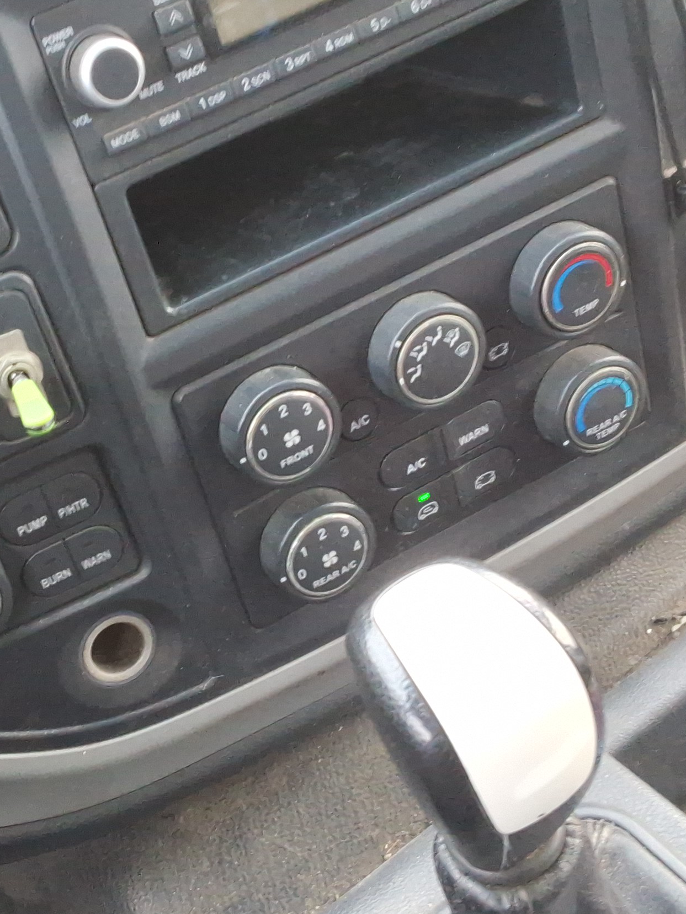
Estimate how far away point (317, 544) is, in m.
0.53
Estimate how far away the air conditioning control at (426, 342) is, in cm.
51.5
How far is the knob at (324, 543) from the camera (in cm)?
53.8
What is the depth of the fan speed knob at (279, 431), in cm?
50.4
